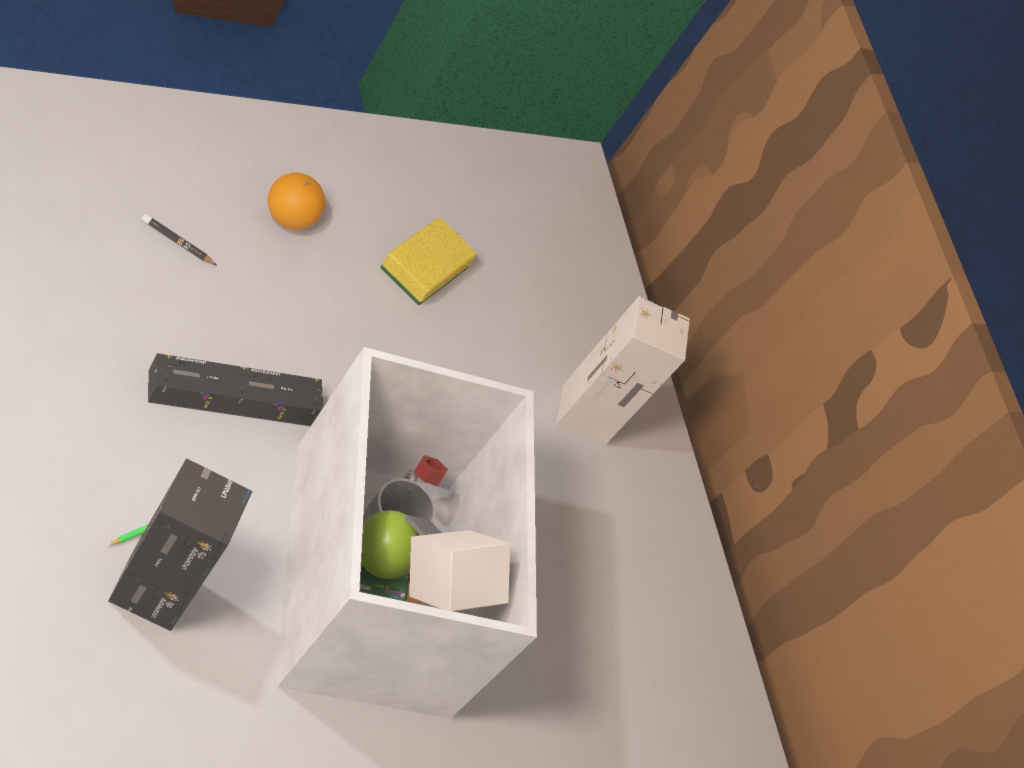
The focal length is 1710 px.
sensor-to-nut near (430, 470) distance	193 centimeters
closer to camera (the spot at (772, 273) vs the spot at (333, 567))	the spot at (333, 567)
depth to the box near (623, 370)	207 centimeters
